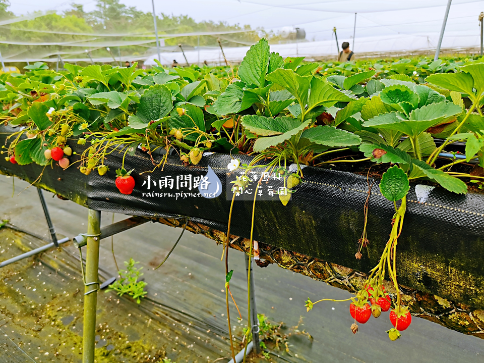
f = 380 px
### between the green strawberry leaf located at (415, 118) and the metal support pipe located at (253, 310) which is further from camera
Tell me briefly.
I'd go with the metal support pipe.

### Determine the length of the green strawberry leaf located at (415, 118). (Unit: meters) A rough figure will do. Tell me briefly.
I'd say 0.14 m.

